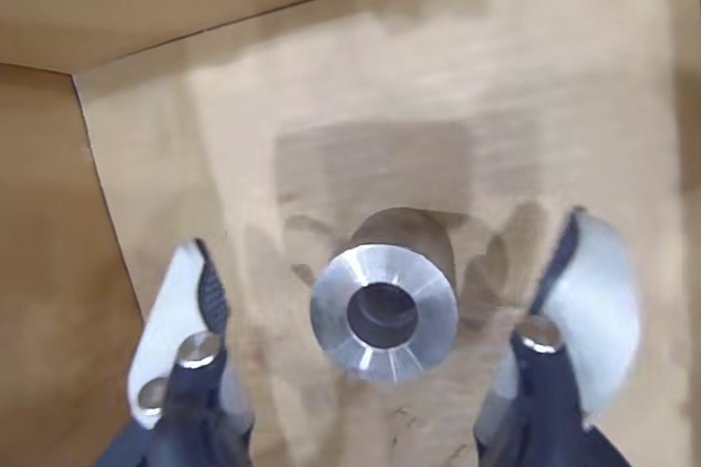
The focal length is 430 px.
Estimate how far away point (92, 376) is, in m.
0.149
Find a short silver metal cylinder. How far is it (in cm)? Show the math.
Location: (385, 313)
Endpoints: (311, 302), (453, 291)
Span in pixels = sqrt((453 - 311)^2 + (302 - 291)^2) = 142 px
Physical span: about 3.6 cm
Distance from the camera = focal length * physical span / span in pixels = 430 * 3.6 / 142 = 10.9 cm
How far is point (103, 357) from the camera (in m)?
0.155
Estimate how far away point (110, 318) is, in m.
0.161
